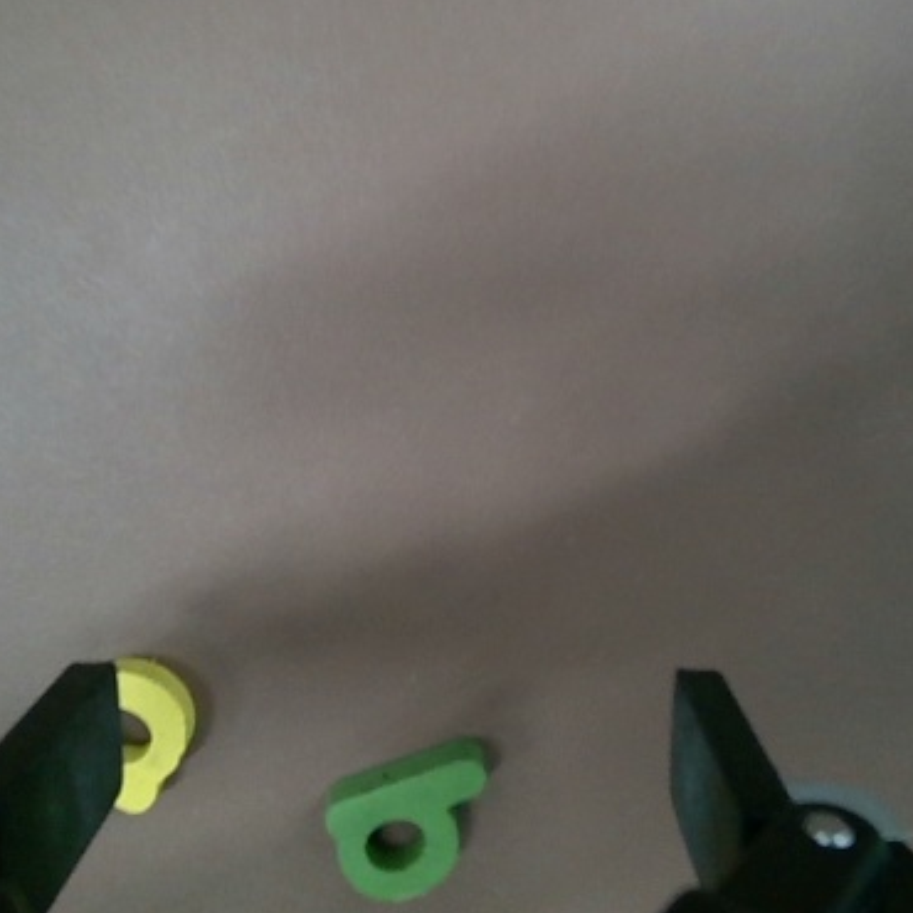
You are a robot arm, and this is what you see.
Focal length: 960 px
Is it false or true that the yellow letter seen at (159, 726) lies on the side of the dark green letter seen at (405, 810) opposite the right? -> true
From the wrist camera's view, if the gripper slides right, is it moving away from or toward the yellow letter seen at (159, 726)? -> away from
